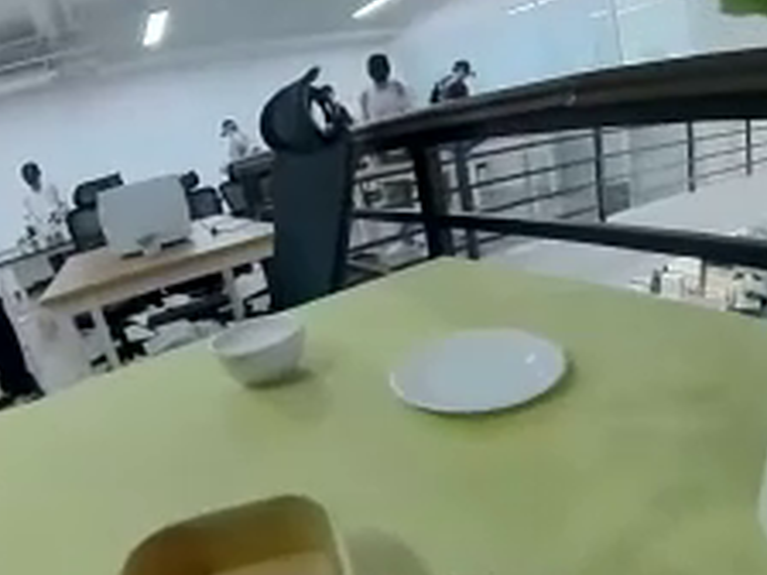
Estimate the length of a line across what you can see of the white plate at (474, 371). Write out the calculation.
Real size: about 15.2 cm
Edge pixels: (392, 373), (566, 373)
Size in the image = 566 - 392 = 174 px
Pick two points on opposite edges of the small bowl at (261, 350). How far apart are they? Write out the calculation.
Real size: about 8.3 cm
Edge pixels: (219, 359), (303, 343)
Size in the image = sqrt((303 - 219)^2 + (359 - 343)^2) = 86 px
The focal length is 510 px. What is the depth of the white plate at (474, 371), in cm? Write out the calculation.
Distance from the camera = focal length * real size / size in the image = 510 * 15.2 / 174 = 44.6 cm
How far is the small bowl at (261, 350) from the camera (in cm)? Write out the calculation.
Distance from the camera = focal length * real size / size in the image = 510 * 8.3 / 86 = 49.2 cm
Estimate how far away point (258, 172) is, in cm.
239.1
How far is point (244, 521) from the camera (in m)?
0.27
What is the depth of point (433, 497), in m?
0.31
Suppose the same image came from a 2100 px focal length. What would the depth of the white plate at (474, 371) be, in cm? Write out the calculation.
Distance from the camera = focal length * real size / size in the image = 2100 * 15.2 / 174 = 183.4 cm
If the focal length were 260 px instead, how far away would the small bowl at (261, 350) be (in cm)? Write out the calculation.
Distance from the camera = focal length * real size / size in the image = 260 * 8.3 / 86 = 25.1 cm
